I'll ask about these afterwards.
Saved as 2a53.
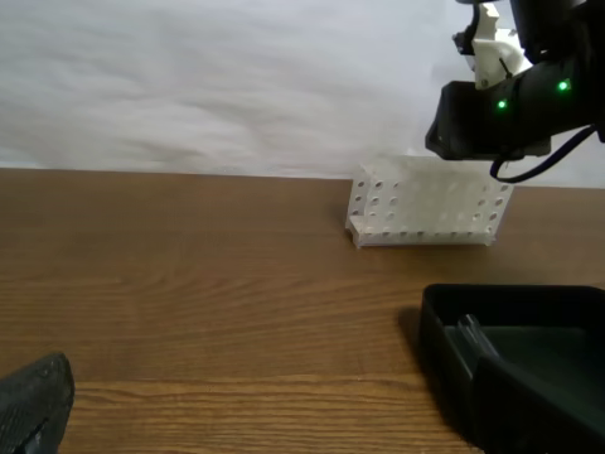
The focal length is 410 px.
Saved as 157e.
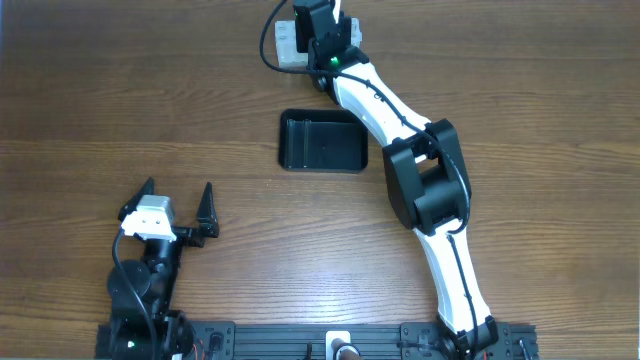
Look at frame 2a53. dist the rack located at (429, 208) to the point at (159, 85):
0.389 meters
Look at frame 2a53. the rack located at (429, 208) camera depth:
0.480 meters
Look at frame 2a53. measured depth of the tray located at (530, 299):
0.378 meters
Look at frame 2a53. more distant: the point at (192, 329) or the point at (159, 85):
the point at (159, 85)
